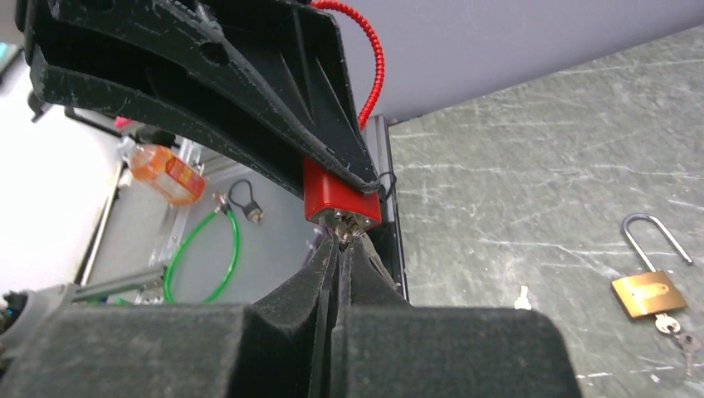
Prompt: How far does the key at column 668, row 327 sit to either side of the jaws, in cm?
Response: right by 34.8

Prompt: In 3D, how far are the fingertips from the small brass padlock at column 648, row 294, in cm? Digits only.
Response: 43.7

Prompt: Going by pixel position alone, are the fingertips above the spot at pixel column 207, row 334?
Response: yes

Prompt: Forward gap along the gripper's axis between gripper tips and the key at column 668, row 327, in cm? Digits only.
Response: 6.4

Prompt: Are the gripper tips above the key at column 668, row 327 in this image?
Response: yes

